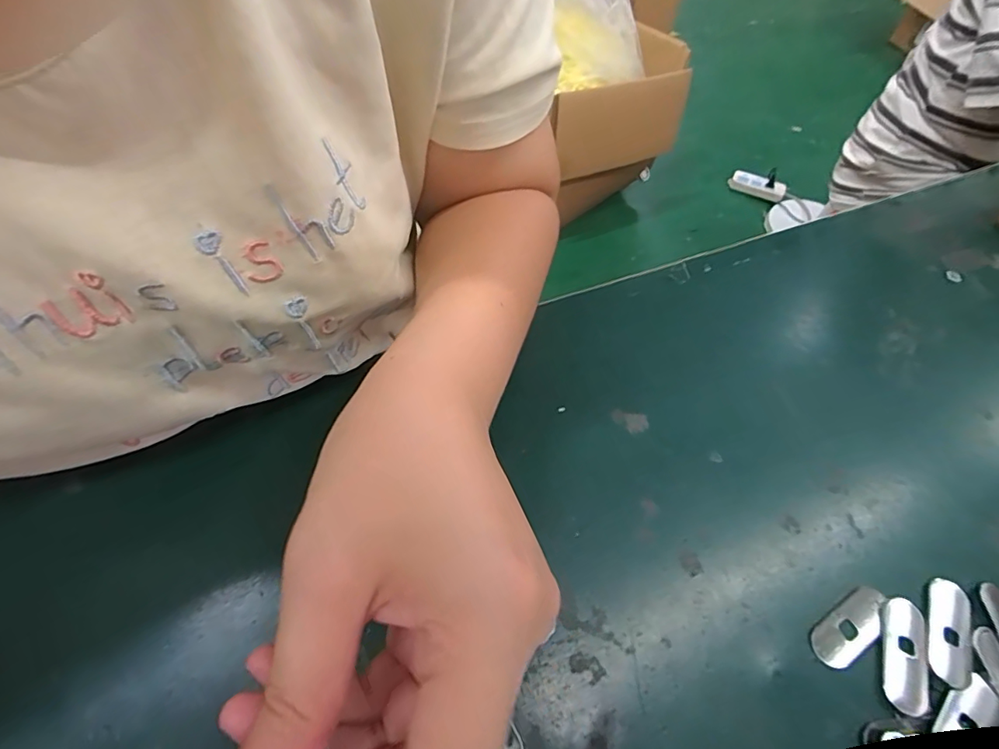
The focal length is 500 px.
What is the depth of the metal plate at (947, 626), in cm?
23.8
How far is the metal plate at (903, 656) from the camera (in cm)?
23.2
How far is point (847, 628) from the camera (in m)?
0.236
